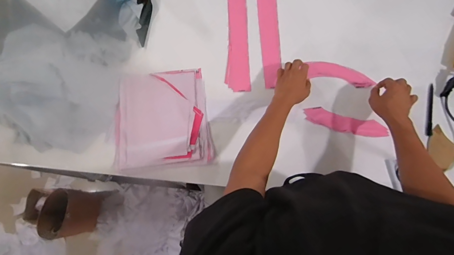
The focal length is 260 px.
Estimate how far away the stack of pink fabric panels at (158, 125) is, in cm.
69.4
